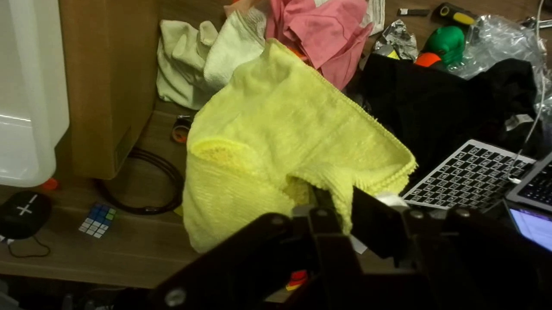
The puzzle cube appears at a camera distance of 79.7 cm.
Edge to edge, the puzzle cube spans 5.8 cm.
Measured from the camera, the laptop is 70.4 cm away.
